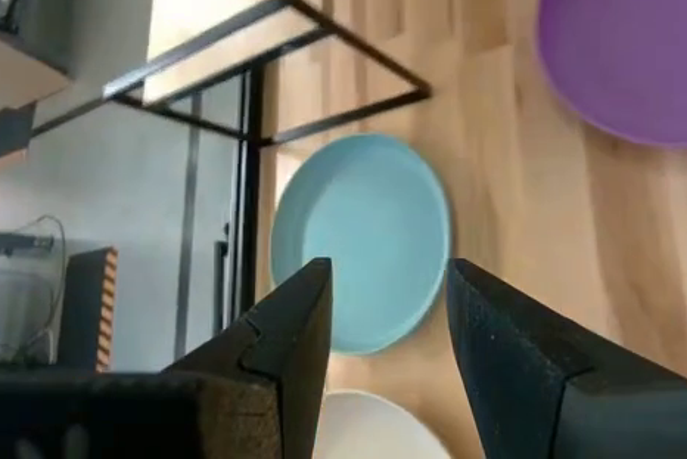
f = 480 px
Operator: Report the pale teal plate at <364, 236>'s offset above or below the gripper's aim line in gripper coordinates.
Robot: 12.0 centimetres down.
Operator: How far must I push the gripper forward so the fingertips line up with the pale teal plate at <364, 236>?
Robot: 28.5 centimetres forward.
